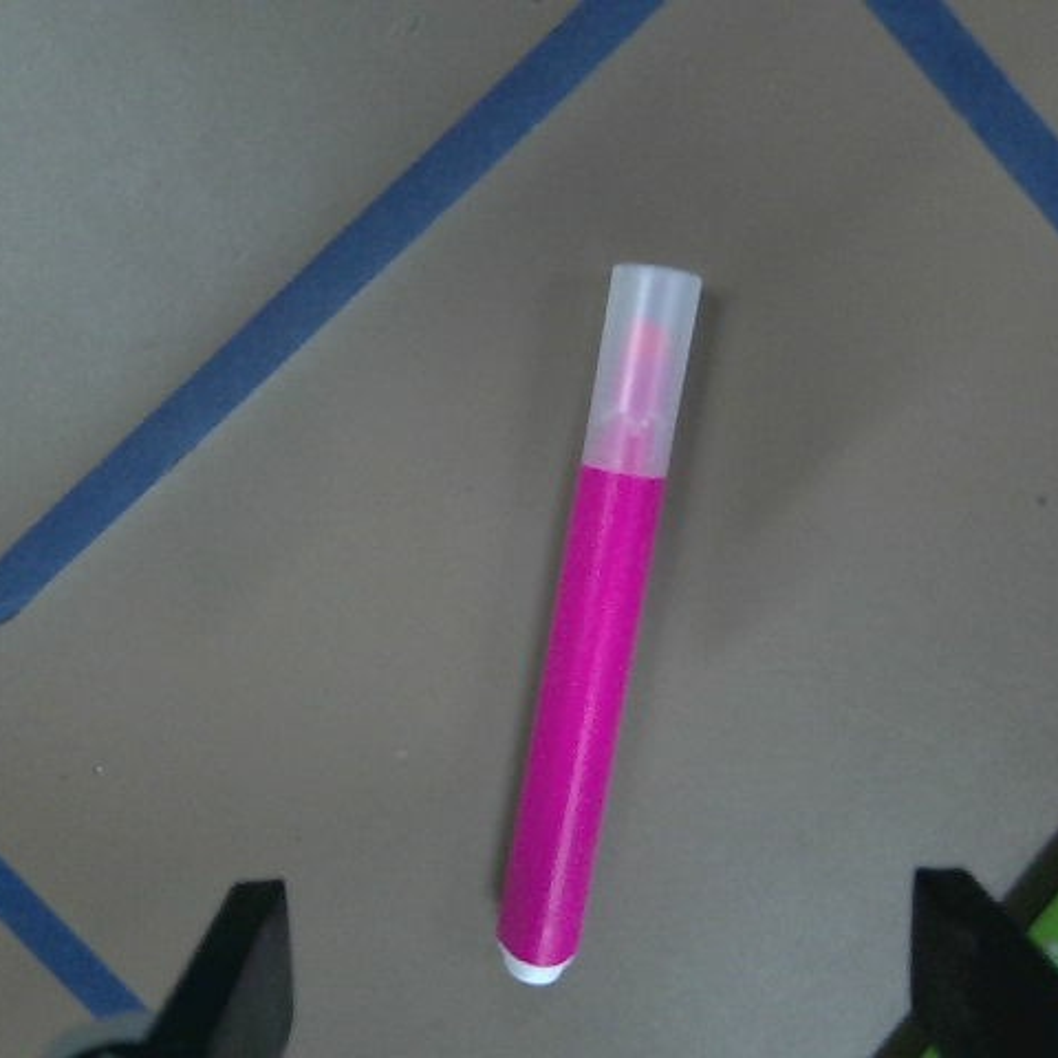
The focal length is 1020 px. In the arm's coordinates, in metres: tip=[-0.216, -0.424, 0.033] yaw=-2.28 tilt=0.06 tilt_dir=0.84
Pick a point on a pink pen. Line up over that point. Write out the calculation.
Pink pen: at (653, 298)
Going straight down, the gripper lands at: (594, 834)
Error right in the image ~ 0.012 m
Error up in the image ~ 0.097 m
Image right, in the arm's axes = (cos(yaw), sin(yaw)) = (cos(-2.28), sin(-2.28)) = (-0.651, -0.759)
Image up, in the arm's axes = (-sin(yaw), cos(yaw)) = (0.759, -0.651)
Move = error right * image right + error up * image up = 0.012 * (-0.651, -0.759) + 0.097 * (0.759, -0.651) = (0.066, -0.072) m
Goal = tip + move = (-0.216, -0.424) + (0.066, -0.072) = (-0.150, -0.496) m
Length of the move = sqrt(0.066**2 + (-0.072)**2) = 0.098 m
Lined up to begin with (within 0.02 m)? 0.098 >= 0.02, so no
